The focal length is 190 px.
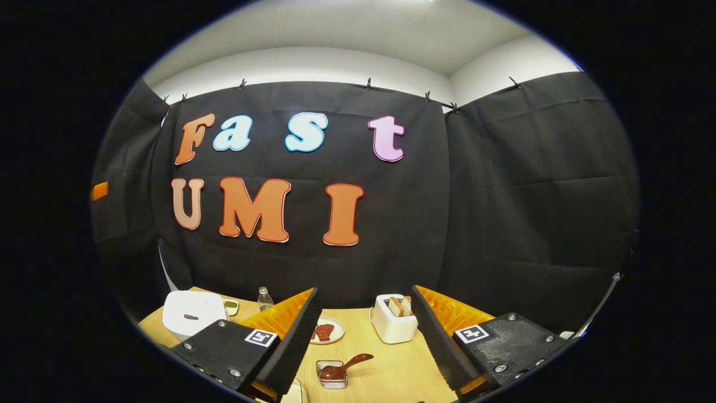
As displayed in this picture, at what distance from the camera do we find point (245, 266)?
0.73 meters

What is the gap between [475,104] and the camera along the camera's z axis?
82.3 centimetres

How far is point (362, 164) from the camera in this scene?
83.9 centimetres

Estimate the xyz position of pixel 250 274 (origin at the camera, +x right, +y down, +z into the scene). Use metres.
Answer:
(-0.527, 0.397, 0.736)

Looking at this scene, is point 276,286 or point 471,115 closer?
point 276,286

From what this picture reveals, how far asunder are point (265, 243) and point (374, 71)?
1.43 m

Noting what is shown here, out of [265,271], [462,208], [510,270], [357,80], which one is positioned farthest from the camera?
[357,80]

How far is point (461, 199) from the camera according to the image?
86.9 centimetres

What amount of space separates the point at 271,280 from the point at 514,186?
47.83 inches

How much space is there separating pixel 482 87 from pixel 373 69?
2.852 feet

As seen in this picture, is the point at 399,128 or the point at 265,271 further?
the point at 399,128

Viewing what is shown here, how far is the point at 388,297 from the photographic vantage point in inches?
25.06

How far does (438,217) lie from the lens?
0.90 meters

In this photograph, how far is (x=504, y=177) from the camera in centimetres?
64.8

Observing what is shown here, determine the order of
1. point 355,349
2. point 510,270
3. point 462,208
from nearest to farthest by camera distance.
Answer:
point 355,349
point 510,270
point 462,208

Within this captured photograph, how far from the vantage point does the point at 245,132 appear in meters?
0.74

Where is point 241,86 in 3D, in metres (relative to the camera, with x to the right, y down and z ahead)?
(-0.685, -0.764, 0.723)

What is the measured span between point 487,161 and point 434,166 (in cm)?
29.0

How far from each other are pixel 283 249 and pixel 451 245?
0.83 m

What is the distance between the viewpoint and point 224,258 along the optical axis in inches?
28.04

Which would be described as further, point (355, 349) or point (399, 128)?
point (399, 128)

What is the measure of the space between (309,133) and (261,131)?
0.24m

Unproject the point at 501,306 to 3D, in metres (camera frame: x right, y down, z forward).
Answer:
(0.607, 0.500, 0.491)
